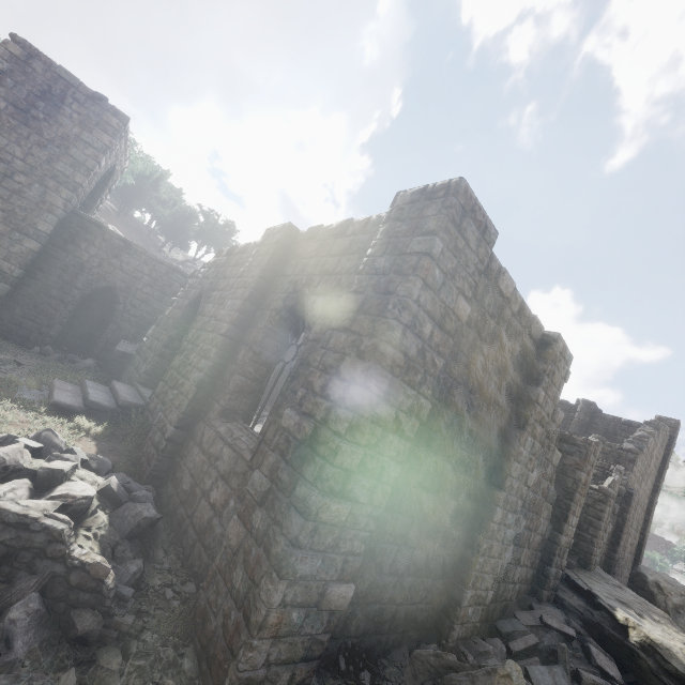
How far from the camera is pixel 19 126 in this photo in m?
13.3

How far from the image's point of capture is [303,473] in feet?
14.2

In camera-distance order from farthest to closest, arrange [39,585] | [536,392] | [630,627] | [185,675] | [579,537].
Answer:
[579,537], [630,627], [536,392], [185,675], [39,585]

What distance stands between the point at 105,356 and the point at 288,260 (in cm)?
1294

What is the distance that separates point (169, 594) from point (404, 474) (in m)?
3.73

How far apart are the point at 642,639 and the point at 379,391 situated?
11300 millimetres

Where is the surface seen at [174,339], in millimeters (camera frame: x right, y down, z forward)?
(-6236, -100, 12750)

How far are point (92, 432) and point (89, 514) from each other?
4878 mm

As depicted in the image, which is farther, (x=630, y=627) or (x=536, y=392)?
(x=630, y=627)

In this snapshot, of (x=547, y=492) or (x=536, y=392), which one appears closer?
(x=536, y=392)

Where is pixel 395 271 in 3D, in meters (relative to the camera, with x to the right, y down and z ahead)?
(0.76, -1.02, 4.91)

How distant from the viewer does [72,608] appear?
376 centimetres

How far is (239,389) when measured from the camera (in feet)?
24.5

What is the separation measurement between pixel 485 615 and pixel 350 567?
6.19 metres

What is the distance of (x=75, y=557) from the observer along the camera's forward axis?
383cm

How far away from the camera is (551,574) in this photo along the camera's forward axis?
1005 centimetres

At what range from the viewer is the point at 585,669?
796 cm

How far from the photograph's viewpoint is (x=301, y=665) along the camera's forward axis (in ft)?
13.8

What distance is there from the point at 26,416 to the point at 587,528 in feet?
61.5

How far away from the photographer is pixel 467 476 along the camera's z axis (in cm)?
656

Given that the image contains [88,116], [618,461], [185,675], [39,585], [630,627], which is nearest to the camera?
[39,585]

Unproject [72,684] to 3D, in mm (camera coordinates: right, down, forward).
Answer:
(-2629, 3327, 3332)

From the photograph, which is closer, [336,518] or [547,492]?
[336,518]
